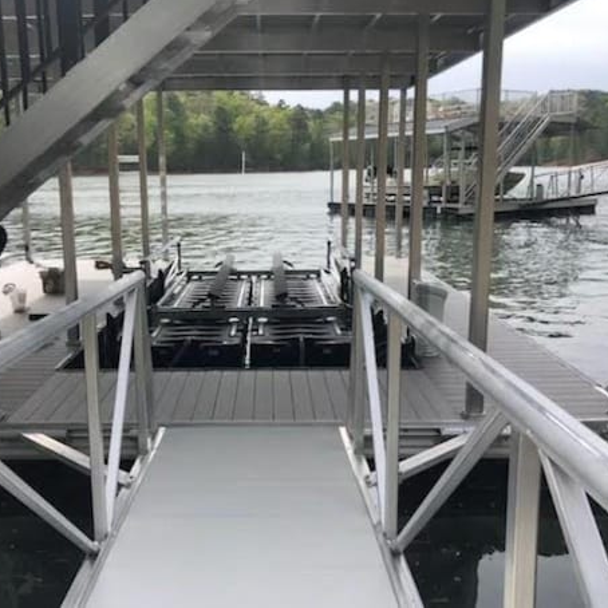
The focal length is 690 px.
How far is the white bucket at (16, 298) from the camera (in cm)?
689.1
